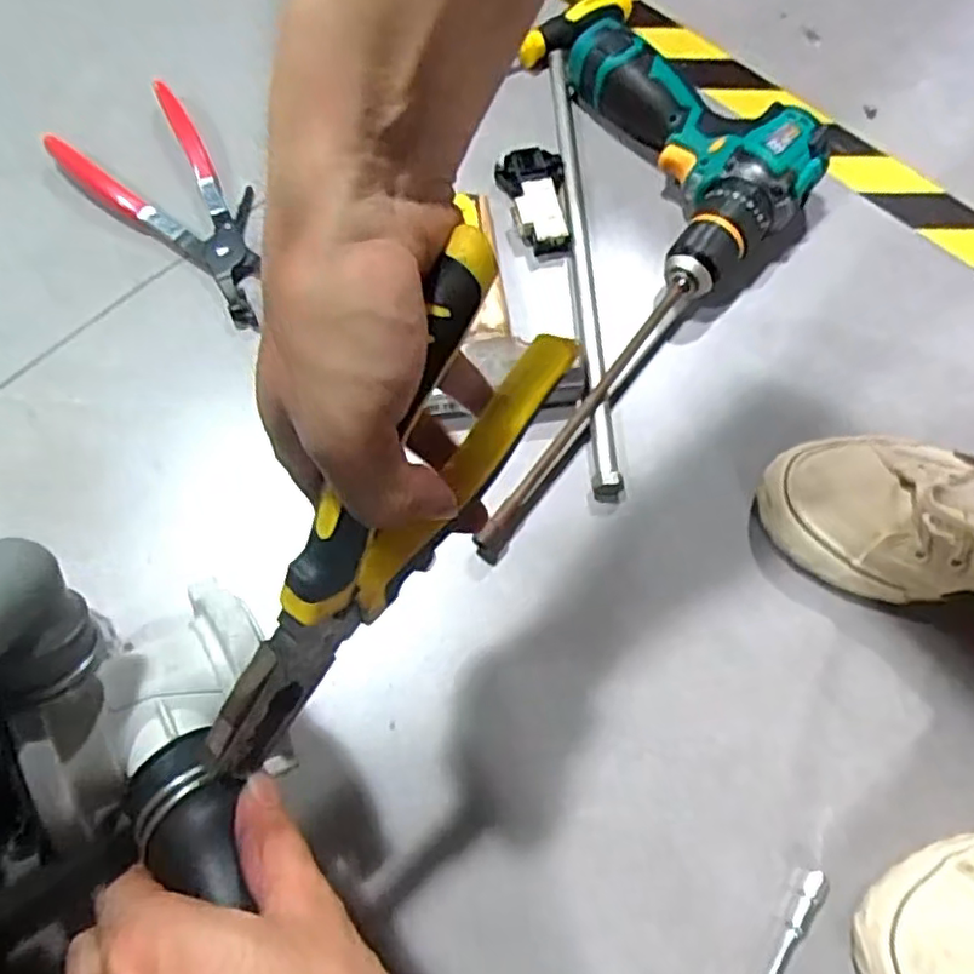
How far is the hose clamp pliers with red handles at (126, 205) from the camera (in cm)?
56.4
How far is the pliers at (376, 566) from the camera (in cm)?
26.6
